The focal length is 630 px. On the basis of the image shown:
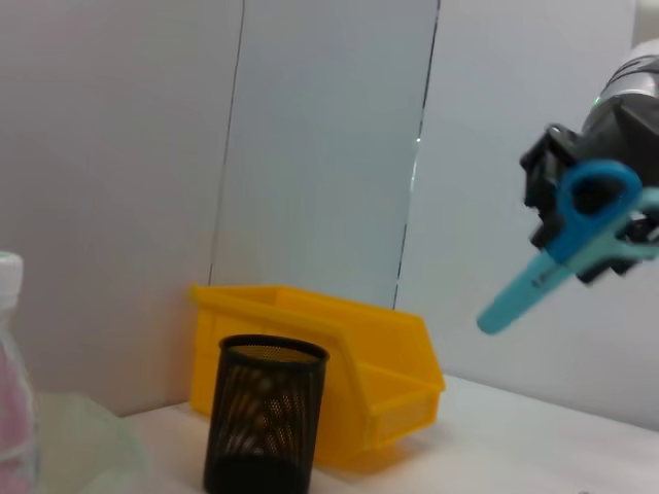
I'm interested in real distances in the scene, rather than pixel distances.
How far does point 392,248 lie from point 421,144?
16.6cm

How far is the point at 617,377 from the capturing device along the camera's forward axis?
81.1 cm

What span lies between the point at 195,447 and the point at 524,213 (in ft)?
1.850

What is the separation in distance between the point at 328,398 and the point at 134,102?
0.302 m

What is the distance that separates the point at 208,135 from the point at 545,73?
1.660 ft

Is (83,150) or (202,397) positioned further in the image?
(202,397)

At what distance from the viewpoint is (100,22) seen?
50.8 centimetres

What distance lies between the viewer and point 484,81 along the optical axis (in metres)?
0.915

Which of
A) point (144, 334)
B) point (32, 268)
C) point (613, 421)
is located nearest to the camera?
point (32, 268)

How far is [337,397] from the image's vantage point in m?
0.506

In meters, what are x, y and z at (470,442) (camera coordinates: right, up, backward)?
(0.148, -0.194, -0.638)

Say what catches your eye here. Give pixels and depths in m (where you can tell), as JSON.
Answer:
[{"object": "pen holder", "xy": [263, 417], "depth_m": 0.434}, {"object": "yellow bin", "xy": [350, 372], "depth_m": 0.496}, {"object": "scissors", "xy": [561, 252]}]

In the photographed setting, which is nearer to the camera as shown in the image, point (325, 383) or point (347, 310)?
point (325, 383)

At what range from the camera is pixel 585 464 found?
618mm

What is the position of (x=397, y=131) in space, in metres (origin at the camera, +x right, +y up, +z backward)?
(0.109, 0.173, -0.912)

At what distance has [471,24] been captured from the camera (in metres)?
0.928

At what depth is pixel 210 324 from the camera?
1.938ft

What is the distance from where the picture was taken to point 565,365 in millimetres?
843
